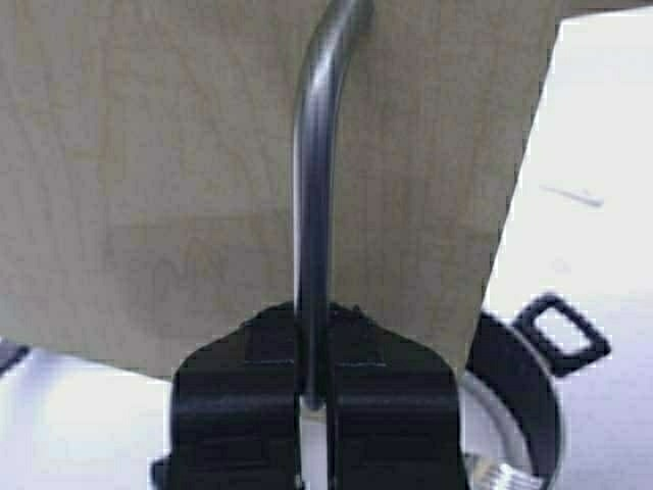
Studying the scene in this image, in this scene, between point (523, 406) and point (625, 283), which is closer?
point (523, 406)

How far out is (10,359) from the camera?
626 mm

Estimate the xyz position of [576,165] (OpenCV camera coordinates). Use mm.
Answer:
(339, -137, 940)

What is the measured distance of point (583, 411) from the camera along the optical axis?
643mm

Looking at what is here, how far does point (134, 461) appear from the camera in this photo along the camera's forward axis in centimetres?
59.6

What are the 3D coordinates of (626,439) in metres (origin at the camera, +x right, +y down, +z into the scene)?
(0.270, 0.160, 0.622)

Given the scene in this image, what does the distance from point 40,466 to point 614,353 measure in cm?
56.2

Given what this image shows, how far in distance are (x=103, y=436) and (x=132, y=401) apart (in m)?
0.042

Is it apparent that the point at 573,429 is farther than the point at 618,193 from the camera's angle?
No

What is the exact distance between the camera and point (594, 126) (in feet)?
3.338

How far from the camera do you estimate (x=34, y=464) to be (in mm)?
592

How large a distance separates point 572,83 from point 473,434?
0.604m

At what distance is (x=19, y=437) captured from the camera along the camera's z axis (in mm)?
612

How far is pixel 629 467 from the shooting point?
0.602 meters

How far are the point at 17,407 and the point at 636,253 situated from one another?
0.697 m

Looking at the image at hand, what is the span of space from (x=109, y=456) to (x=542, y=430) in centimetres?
37.0

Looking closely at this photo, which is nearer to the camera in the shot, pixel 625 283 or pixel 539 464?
pixel 539 464

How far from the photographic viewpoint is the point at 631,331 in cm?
71.9

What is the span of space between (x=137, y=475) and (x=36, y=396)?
0.139 metres

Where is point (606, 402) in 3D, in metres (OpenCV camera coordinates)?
(0.263, 0.133, 0.651)

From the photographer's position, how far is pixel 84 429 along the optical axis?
61.9 cm
